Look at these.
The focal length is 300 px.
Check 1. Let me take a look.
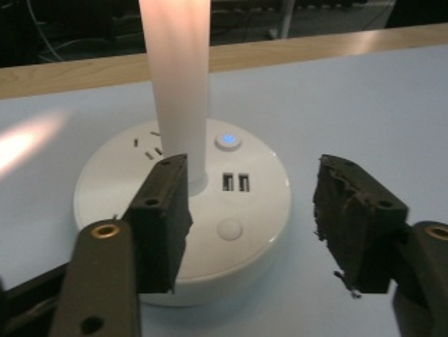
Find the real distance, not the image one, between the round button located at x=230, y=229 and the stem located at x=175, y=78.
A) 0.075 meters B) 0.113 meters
A
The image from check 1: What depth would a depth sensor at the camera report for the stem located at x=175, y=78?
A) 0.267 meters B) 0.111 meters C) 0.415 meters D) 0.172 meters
B
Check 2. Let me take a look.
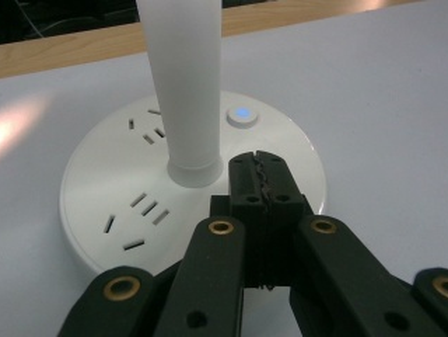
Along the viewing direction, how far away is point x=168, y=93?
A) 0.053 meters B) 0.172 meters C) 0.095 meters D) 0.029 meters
C
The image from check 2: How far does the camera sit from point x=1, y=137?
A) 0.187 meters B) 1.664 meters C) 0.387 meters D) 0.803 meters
A
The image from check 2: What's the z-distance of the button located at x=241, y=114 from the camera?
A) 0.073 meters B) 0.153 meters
B
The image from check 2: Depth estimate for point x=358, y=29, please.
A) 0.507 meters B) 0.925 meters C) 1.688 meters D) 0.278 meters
D
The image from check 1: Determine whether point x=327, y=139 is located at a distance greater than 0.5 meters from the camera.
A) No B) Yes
A
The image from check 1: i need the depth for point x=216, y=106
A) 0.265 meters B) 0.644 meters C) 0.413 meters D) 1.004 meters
A
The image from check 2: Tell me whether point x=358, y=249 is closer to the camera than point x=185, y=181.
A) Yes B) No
A
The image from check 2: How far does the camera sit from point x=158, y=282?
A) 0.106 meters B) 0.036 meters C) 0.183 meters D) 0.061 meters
D
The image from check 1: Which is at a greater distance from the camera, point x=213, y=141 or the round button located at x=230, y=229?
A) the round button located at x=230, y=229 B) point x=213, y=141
B
